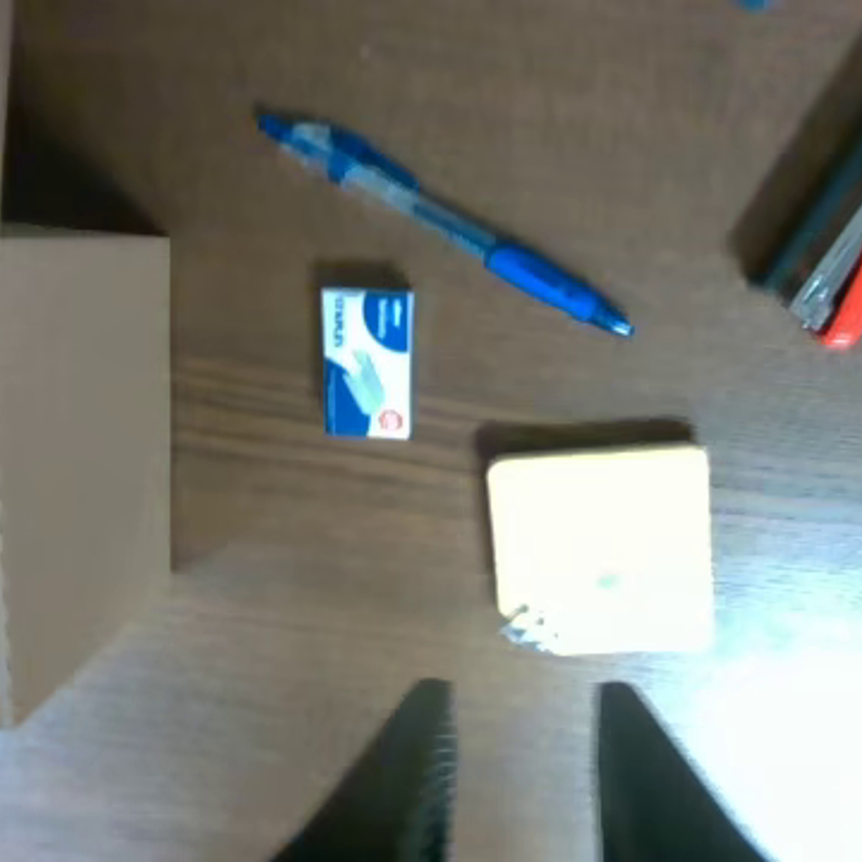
Query: Find the left/right offset of the blue pen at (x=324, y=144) relative to the tips of the gripper. Roughly is fine. Reply in plain English.
Result: 0.07 metres to the left or so.
Query: Which way should the end effector shift to line up with the yellow notepad, left or right? Reply in plain English.
Result: The yellow notepad? right.
Query: How much more forward travel do the fingers need to be level with the blue pen? Roughly is fine. Reply in plain English.
Result: Close to 0.21 metres.
Query: Going by the picture from the wrist, should the gripper shift up or shift down to point at the blue pen? Reply in plain English.
Result: It's up.
